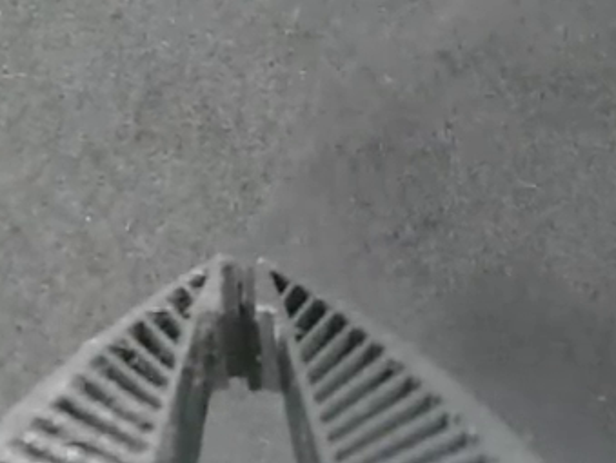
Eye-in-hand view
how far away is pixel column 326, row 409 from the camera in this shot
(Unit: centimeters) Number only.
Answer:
10.0
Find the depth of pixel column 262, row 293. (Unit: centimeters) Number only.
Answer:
12.4
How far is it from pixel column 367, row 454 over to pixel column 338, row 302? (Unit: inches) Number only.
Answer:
1.1
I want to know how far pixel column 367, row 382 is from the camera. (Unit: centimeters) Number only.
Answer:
10.3
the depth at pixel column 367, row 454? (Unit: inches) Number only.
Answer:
3.6
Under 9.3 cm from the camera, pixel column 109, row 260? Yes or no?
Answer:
no
